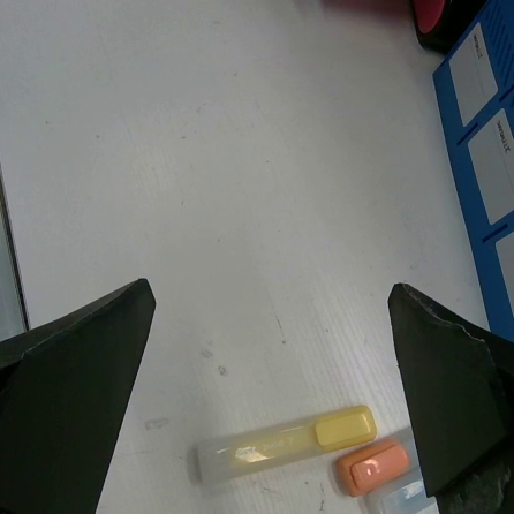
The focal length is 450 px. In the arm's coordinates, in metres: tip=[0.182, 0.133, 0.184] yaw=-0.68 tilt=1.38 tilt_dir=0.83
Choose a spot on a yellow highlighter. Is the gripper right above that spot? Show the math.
Yellow highlighter: pixel (239, 455)
Going straight down, the gripper lands at: (204, 384)
Gap right in the image ≈ 0.025 m
Gap up in the image ≈ -0.043 m
Image right, in the arm's axes = (cos(yaw), sin(yaw)) = (cos(-0.68), sin(-0.68)) = (0.778, -0.629)
Image up, in the arm's axes = (-sin(yaw), cos(yaw)) = (0.629, 0.778)
Move = gap right × image right + gap up × image up = 0.025 × (0.778, -0.629) + (-0.043) × (0.629, 0.778) = (-0.008, -0.049) m
Target = tip + move = (0.182, 0.133) + (-0.008, -0.049) = (0.174, 0.084) m
Length of the move = √((-0.008)² + (-0.049)²) = 0.050 m
Lined up (within 0.02 m)? 0.050 ≥ 0.02, so no
